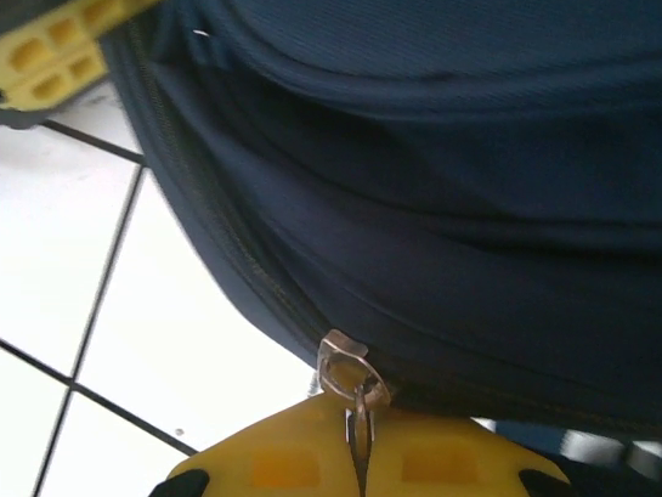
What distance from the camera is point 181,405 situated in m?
0.191

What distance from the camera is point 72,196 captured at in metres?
0.208

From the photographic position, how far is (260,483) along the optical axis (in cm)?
6.8

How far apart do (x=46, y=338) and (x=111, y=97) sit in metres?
0.107

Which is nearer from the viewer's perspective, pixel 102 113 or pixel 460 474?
pixel 460 474

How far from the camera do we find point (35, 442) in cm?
21.3

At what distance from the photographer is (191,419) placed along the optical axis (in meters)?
0.190

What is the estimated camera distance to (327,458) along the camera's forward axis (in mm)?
68

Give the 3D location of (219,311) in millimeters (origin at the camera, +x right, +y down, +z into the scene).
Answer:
(-43, 24, 186)

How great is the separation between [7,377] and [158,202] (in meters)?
0.109

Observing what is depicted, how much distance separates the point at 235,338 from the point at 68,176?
0.338ft

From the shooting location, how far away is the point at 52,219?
0.692 ft

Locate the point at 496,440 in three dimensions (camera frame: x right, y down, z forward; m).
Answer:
(0.024, 0.028, 0.070)

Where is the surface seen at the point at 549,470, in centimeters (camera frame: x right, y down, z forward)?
(2.9, 2.9, 6.2)

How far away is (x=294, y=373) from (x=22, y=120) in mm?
121

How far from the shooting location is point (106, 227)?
0.202m

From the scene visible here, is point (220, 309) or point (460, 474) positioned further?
point (220, 309)

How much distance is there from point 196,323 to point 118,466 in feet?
0.230

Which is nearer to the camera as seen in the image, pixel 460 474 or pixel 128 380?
pixel 460 474

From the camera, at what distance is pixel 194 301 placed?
0.189m

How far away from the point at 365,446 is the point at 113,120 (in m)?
0.181
